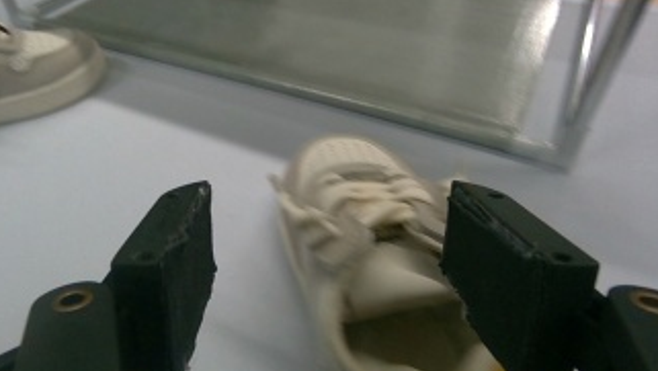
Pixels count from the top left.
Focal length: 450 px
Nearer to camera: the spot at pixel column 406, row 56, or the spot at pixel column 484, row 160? The spot at pixel column 484, row 160.
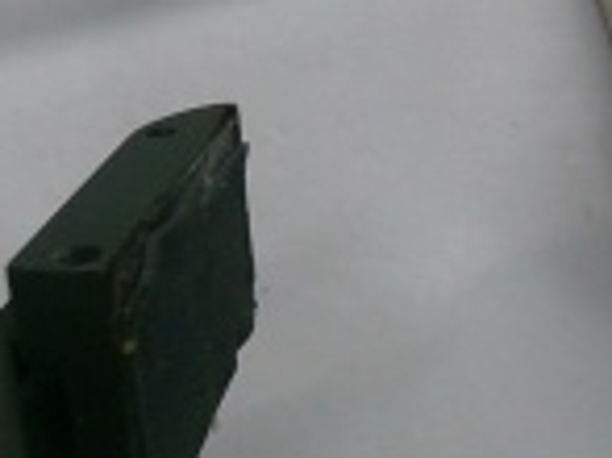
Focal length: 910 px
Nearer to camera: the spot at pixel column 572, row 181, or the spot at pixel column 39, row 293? The spot at pixel column 39, row 293.
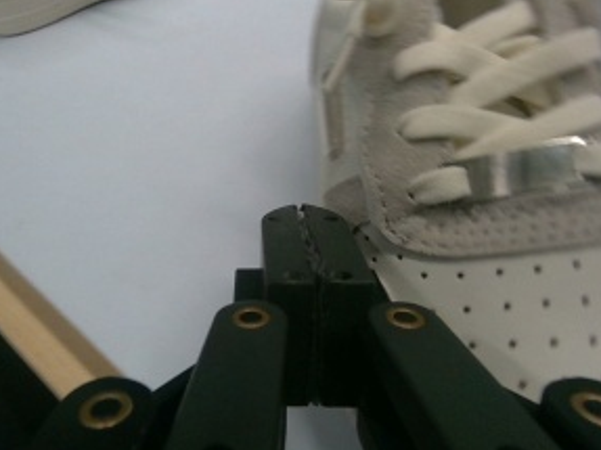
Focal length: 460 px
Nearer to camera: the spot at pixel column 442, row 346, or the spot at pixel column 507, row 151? The spot at pixel column 442, row 346.
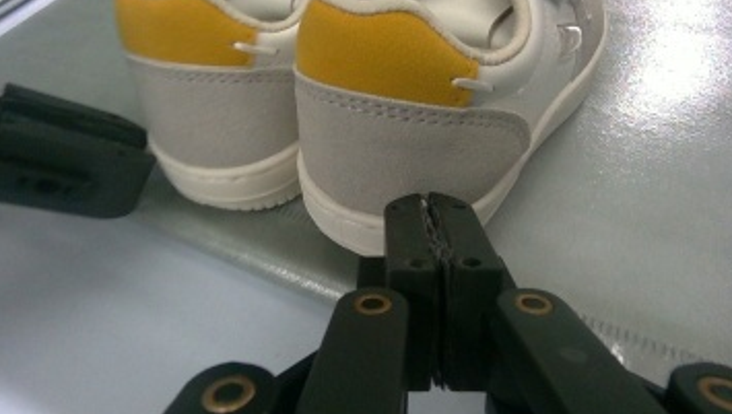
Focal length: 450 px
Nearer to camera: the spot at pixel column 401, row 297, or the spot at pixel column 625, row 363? The spot at pixel column 401, row 297.
